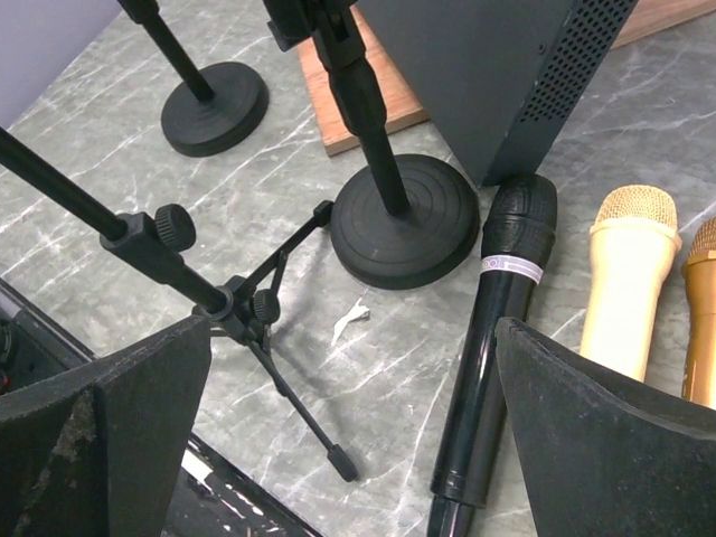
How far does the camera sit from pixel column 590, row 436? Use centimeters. It's about 8.3 cm away.
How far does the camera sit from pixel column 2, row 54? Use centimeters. It's about 57.4 cm away.
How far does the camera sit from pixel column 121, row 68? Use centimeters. It's about 56.1 cm away.
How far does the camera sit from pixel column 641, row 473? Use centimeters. It's about 6.7 cm away.
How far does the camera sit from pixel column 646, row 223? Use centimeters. It's about 26.6 cm away.
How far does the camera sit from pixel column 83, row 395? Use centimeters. It's about 8.7 cm away.
